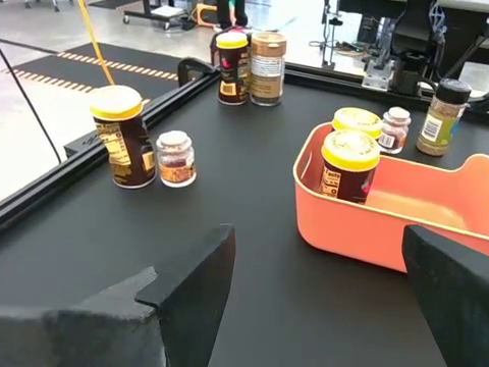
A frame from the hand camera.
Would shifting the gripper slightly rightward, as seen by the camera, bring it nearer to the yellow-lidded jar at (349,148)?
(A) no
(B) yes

(B)

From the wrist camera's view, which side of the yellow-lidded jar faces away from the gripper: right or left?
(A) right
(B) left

(A)

